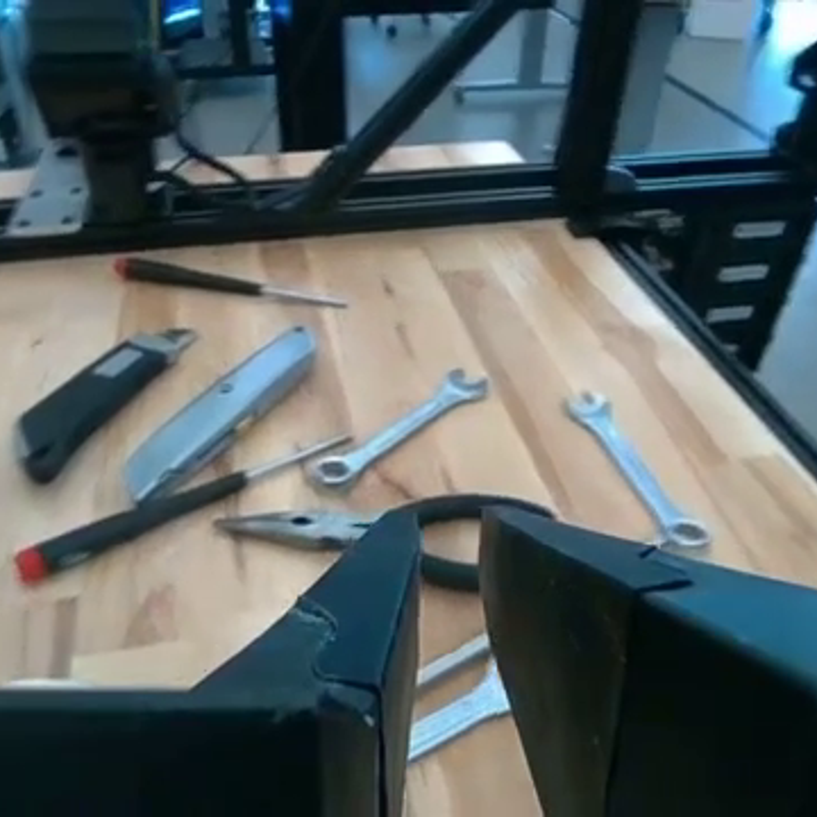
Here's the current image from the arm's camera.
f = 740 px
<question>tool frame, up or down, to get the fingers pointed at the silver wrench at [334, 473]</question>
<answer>down</answer>
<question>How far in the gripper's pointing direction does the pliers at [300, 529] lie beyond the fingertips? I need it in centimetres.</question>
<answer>about 20.3 cm</answer>
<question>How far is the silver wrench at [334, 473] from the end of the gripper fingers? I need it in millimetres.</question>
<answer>about 273 mm</answer>
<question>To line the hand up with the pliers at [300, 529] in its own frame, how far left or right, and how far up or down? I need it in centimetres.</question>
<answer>left 5.4 cm, down 10.9 cm</answer>
